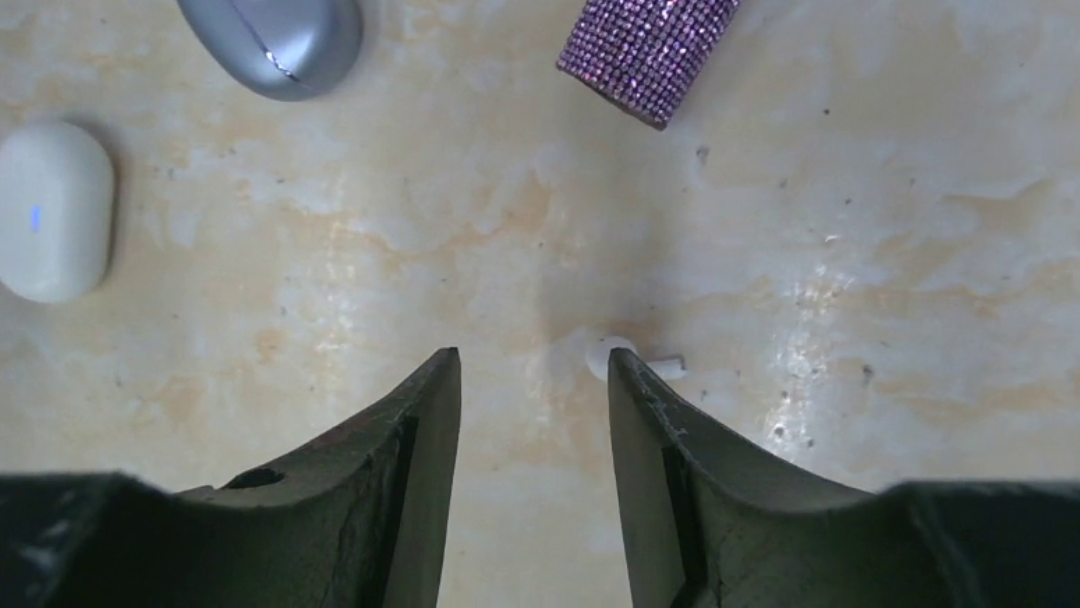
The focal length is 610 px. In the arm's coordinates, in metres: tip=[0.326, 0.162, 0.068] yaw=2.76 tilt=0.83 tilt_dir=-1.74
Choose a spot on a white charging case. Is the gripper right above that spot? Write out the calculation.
White charging case: pixel (52, 168)
Where the gripper would land: (573, 329)
Gap right in the image ≈ -0.182 m
Gap up in the image ≈ 0.054 m
Image right, in the arm's axes = (cos(yaw), sin(yaw)) = (cos(2.76), sin(2.76)) = (-0.928, 0.372)
Image up, in the arm's axes = (-sin(yaw), cos(yaw)) = (-0.372, -0.928)
Move = gap right * image right + gap up * image up = -0.182 * (-0.928, 0.372) + 0.054 * (-0.372, -0.928) = (0.149, -0.118) m
Goal = tip + move = (0.326, 0.162) + (0.149, -0.118) = (0.475, 0.044) m
Distance to move = sqrt(0.149^2 + (-0.118)^2) = 0.190 m
Lined up (within 0.02 m)? 0.190 >= 0.02, so no
